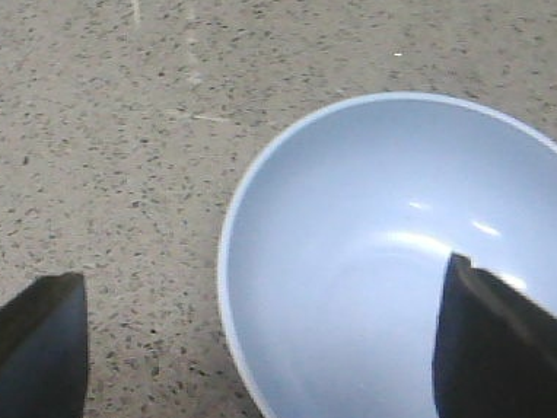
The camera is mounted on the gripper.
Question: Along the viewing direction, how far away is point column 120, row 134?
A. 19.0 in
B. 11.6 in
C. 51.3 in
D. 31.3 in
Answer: B

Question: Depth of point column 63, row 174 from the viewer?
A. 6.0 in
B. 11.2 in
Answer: B

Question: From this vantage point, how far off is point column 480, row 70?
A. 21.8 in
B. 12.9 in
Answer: B

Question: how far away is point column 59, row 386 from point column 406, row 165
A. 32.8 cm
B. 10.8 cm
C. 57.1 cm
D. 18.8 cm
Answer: D

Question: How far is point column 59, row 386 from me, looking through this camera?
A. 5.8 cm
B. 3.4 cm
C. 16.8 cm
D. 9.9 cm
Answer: D

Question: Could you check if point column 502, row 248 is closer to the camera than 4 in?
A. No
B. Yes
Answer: A

